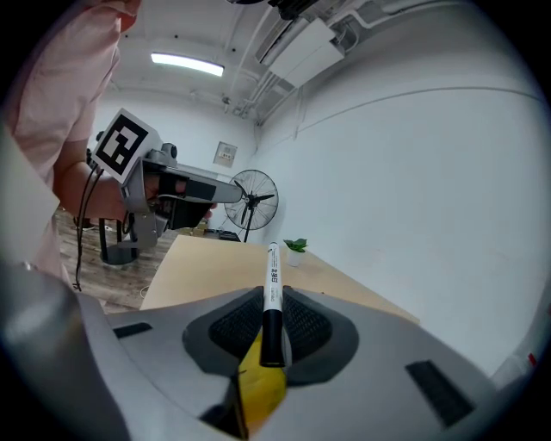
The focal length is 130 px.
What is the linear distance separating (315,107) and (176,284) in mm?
2015

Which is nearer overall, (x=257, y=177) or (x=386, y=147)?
(x=386, y=147)

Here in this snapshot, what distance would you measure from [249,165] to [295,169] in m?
1.859

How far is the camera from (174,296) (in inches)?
10.94

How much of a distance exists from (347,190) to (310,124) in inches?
40.44

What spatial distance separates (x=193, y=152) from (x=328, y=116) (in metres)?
2.600

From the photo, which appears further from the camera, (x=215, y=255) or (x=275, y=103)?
(x=275, y=103)

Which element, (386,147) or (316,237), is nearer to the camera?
(386,147)

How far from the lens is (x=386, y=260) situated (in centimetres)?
55.9

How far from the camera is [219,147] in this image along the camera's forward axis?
2511 mm

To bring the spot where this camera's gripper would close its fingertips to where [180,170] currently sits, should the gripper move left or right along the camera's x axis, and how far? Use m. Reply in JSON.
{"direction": "left", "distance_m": 0.103}

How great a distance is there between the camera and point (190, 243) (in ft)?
2.032

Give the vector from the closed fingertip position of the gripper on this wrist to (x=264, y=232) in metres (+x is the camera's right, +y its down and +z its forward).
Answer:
(-0.132, 0.095, 1.693)

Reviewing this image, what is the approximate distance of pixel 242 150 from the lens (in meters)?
2.748

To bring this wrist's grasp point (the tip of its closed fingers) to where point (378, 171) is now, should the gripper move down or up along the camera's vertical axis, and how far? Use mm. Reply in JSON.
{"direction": "up", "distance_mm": 365}

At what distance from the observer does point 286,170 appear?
1584 mm

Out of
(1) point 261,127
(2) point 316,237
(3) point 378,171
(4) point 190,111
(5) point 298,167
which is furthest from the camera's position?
(1) point 261,127

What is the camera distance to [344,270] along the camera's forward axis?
77.1 cm

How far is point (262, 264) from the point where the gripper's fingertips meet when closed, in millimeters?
560

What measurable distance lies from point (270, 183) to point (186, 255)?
45.87 inches

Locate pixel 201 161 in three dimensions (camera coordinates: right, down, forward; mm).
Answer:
(-1554, -1284, 2421)

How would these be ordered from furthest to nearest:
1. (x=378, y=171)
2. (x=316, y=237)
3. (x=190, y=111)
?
(x=190, y=111) → (x=316, y=237) → (x=378, y=171)

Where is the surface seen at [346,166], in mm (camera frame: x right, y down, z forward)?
(542, -415, 867)

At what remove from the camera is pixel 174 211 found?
164 millimetres

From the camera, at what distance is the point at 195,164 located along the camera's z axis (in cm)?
236.3

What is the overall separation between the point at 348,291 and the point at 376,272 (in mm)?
222

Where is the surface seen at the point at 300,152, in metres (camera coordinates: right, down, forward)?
(0.293, -0.796, 1.388)
